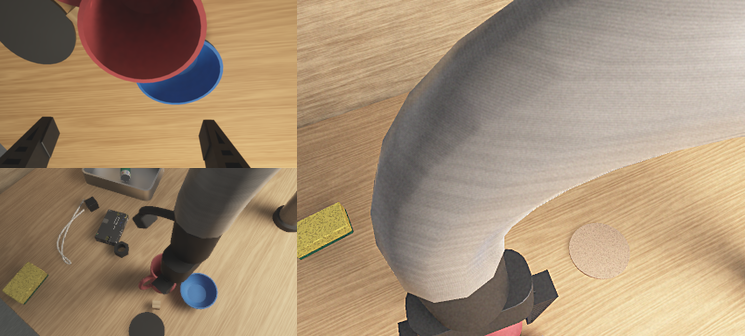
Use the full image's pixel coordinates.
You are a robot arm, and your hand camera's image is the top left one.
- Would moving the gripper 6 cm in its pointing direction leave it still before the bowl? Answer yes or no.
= Yes.
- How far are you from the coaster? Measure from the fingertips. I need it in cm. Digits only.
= 17.0
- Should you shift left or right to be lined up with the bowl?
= right
